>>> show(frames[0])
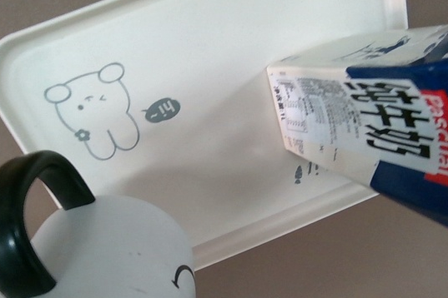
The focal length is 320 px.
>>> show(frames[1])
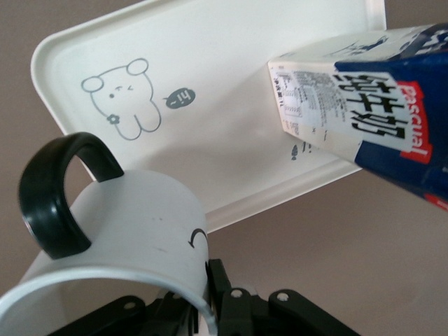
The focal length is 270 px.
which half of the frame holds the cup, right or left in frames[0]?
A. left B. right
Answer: A. left
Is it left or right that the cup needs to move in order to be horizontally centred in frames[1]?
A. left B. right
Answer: B. right
